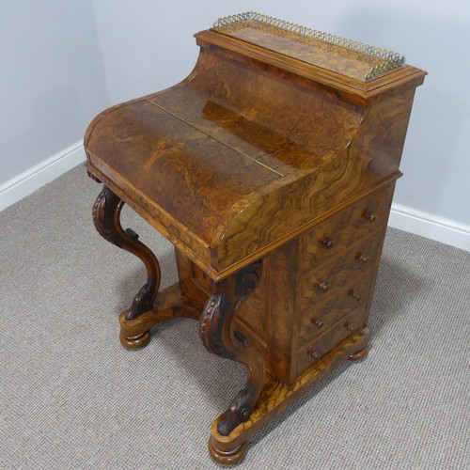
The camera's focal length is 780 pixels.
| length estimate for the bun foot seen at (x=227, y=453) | 9 cm. |
